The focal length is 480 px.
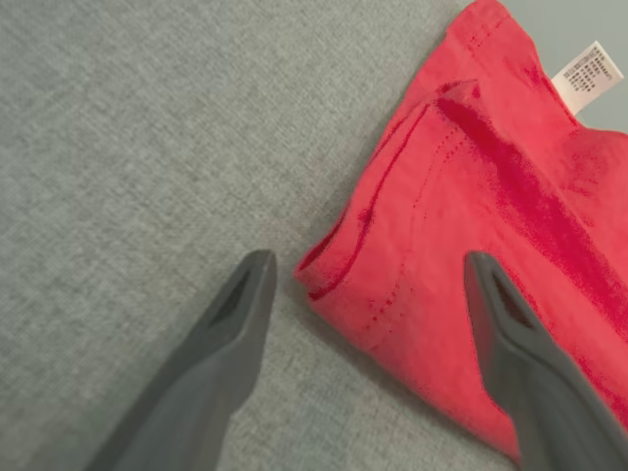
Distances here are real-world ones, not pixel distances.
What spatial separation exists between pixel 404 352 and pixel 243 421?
0.142 feet

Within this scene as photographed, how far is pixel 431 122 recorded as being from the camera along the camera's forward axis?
0.521 ft

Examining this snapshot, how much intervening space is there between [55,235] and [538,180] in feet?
0.483

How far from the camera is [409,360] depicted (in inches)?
4.65

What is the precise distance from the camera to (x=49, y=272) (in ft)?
0.295

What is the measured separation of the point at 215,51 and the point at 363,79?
55 mm

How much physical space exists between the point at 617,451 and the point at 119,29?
13.0cm

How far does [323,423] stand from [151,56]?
0.317ft

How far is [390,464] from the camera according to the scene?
0.369 feet

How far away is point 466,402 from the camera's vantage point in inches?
4.81

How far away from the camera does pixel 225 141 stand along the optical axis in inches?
4.76

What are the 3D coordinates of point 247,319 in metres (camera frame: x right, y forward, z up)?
(-0.011, 0.085, -0.015)

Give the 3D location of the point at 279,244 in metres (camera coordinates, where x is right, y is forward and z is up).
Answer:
(-0.008, 0.118, -0.002)

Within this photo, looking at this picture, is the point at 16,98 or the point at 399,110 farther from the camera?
the point at 399,110

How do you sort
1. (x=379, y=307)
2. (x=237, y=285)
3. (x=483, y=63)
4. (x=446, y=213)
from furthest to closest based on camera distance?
1. (x=483, y=63)
2. (x=446, y=213)
3. (x=379, y=307)
4. (x=237, y=285)

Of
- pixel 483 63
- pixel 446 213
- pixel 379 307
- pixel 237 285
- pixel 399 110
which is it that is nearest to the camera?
pixel 237 285

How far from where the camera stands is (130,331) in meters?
0.093

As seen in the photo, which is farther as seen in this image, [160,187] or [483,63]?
[483,63]

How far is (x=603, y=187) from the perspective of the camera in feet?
0.699

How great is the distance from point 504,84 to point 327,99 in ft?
0.379

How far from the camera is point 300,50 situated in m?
0.150

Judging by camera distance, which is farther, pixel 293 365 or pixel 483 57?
pixel 483 57

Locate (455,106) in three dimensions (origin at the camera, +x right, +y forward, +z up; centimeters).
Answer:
(5.0, 16.3, 4.5)
